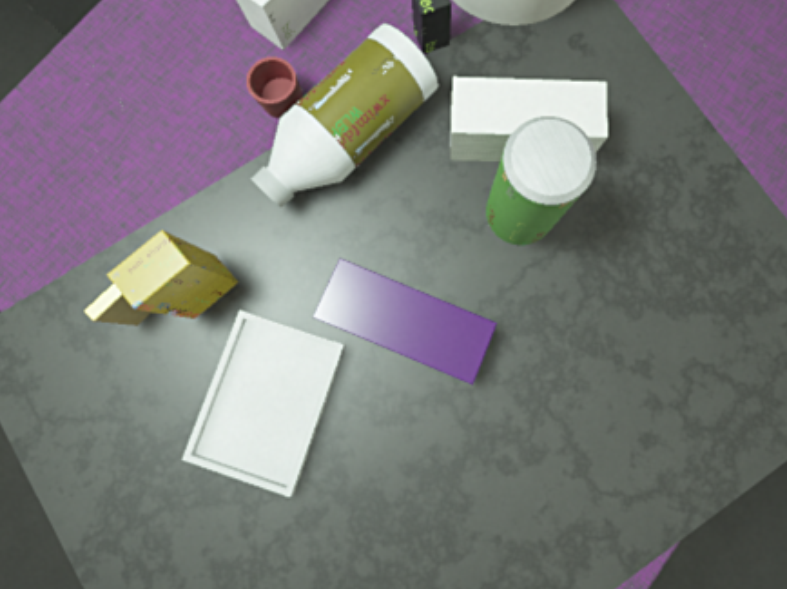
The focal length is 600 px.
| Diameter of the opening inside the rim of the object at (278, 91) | 3.3 cm |
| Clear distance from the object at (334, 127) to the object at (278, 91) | 1.1 cm |
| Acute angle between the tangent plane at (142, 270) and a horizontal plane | 0 deg |
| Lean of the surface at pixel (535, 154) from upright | 90 deg |
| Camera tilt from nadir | 7 deg |
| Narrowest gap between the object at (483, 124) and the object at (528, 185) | 1.5 cm |
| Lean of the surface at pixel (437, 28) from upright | 0 deg |
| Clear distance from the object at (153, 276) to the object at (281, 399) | 2.1 cm |
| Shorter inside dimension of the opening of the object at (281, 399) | 7.2 cm |
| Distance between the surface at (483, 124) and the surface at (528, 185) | 10.0 cm |
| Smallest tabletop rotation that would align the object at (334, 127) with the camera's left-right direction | 45 deg |
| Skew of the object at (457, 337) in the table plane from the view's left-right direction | 23 deg |
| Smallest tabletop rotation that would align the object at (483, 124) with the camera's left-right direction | 3 deg |
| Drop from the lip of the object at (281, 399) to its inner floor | 0.9 cm |
